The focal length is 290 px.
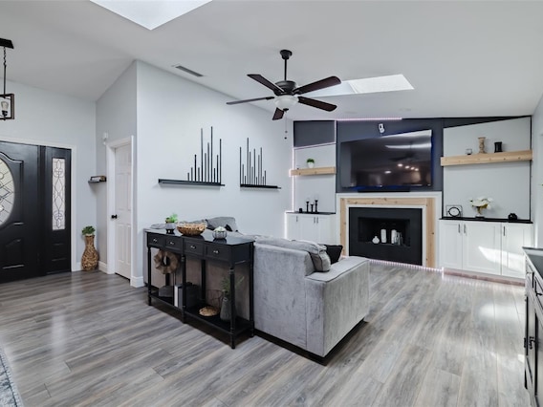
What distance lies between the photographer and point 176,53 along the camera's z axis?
3791mm

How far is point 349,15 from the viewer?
8.26 ft

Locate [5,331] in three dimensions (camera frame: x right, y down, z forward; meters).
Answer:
(-2.55, 1.22, 2.79)

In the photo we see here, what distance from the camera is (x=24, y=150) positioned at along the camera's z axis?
453 cm

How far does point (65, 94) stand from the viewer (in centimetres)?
494

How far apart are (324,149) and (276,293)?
481 centimetres

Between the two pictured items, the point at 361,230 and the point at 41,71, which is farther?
the point at 361,230

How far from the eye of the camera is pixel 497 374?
211 centimetres

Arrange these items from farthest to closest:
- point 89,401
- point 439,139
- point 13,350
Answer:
point 439,139
point 13,350
point 89,401

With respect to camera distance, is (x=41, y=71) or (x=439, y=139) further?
(x=439, y=139)

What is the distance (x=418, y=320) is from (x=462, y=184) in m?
3.11

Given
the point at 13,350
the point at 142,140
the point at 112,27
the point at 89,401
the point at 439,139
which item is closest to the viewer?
the point at 89,401

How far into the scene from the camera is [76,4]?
2.95 m

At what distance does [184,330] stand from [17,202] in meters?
3.67

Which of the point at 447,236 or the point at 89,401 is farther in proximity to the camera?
the point at 447,236

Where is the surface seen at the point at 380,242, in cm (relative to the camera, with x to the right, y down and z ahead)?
(221, 78, 583)

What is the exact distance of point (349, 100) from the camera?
4710mm

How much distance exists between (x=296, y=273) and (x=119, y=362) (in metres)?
1.57

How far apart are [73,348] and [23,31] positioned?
3651 millimetres

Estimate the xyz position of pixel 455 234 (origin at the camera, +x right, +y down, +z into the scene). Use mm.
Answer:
(3050, 514, 4773)

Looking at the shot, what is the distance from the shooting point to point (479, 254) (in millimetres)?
4537

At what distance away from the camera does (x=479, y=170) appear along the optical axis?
489 centimetres

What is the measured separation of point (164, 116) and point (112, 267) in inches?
104
